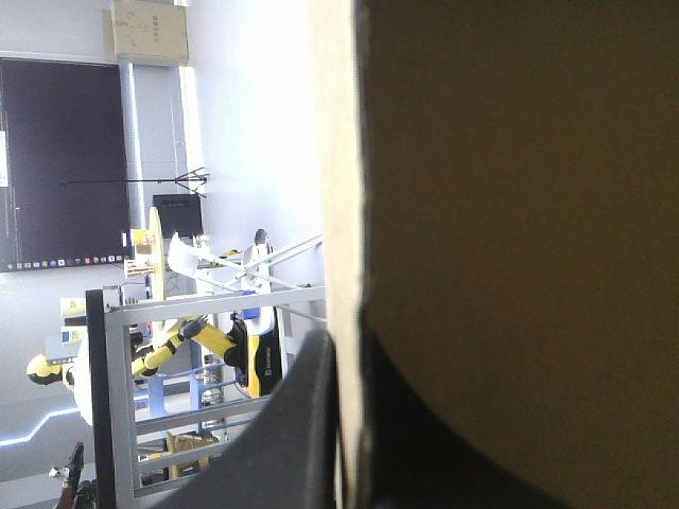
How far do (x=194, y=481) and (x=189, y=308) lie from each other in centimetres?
170.0

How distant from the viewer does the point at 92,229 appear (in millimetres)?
4822

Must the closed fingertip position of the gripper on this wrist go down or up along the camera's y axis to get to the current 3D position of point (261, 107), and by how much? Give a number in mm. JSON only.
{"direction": "up", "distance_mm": 813}

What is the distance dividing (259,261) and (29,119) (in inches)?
141.39

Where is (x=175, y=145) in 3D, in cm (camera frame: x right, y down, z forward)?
(-157.6, -81.8, 519.2)

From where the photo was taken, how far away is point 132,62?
5.158m

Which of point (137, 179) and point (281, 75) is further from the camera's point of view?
point (137, 179)

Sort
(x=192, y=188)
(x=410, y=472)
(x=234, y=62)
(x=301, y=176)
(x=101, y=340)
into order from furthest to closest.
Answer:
(x=192, y=188) > (x=234, y=62) > (x=301, y=176) > (x=101, y=340) > (x=410, y=472)

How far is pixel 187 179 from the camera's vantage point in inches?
200.40

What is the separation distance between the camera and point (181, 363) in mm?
4765

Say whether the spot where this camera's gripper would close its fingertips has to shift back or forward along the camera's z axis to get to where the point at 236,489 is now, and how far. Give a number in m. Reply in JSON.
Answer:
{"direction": "back", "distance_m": 0.058}

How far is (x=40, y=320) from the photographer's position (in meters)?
4.546

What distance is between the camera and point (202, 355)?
474.0cm

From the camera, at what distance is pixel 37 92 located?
484.0cm

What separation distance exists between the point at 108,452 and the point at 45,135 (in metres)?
4.072

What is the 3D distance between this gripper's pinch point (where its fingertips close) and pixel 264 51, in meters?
3.388

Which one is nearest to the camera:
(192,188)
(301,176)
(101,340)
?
(101,340)

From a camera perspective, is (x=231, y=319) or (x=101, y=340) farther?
(x=231, y=319)

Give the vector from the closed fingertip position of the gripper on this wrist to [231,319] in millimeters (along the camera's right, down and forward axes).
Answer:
(-721, 603, 3528)

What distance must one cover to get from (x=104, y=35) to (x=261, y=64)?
2650 millimetres

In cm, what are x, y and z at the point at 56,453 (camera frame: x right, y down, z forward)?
(-233.3, 188.7, 444.2)

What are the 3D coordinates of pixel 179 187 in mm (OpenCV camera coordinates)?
(-1523, -407, 5150)

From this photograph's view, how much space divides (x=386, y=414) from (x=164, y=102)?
18.191 ft

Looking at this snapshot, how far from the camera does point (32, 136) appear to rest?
4.759 metres

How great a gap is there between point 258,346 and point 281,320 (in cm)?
52.2

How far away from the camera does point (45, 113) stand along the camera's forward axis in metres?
4.833
